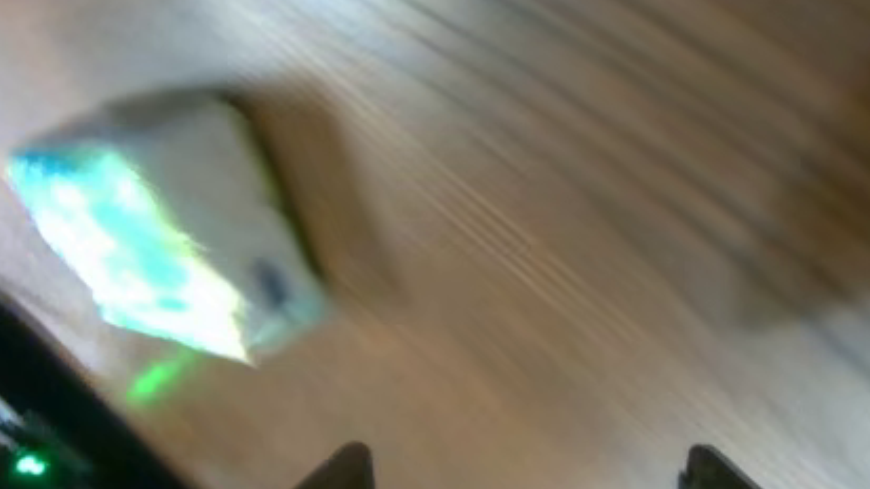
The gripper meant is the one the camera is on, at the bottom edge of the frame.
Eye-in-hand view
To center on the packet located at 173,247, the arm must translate left.
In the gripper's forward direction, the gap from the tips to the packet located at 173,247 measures 5.6 centimeters.
